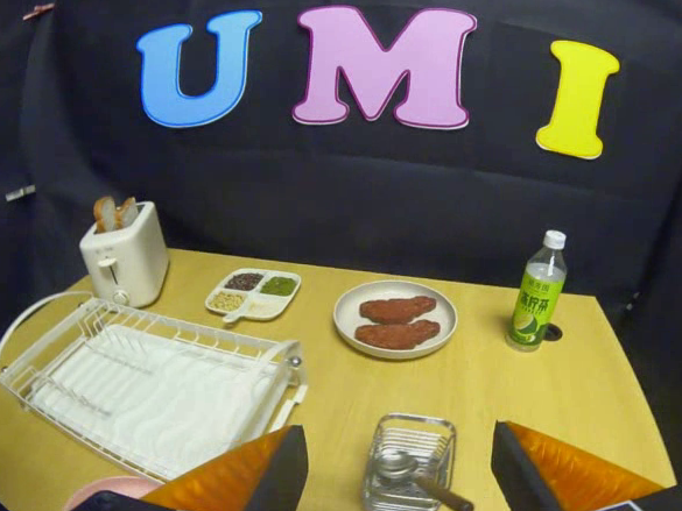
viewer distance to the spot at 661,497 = 0.046 m
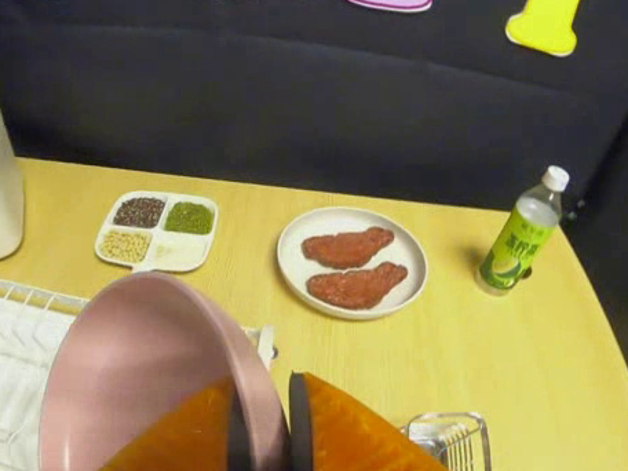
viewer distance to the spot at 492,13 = 0.592 m
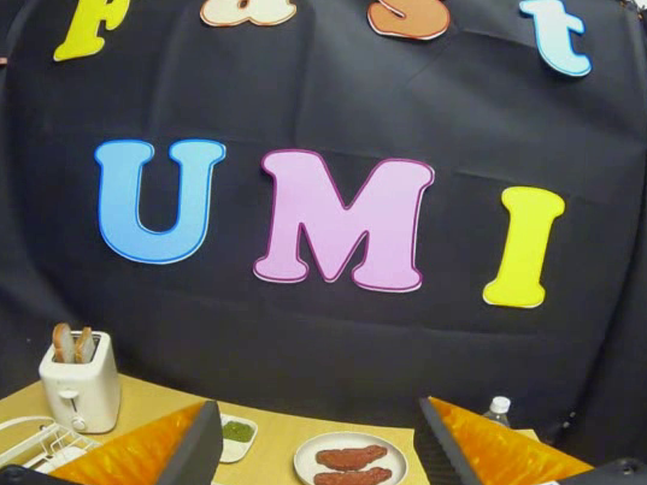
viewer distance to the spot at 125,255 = 0.830 m
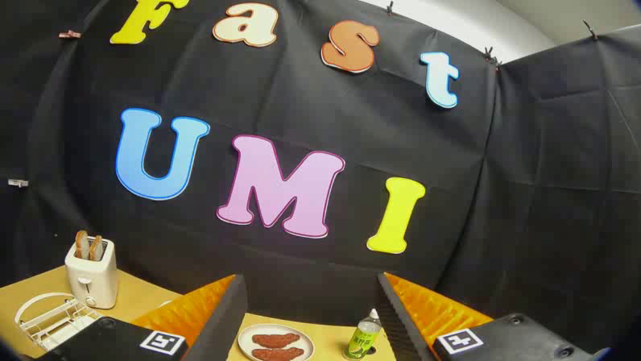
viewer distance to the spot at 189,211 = 0.737 m
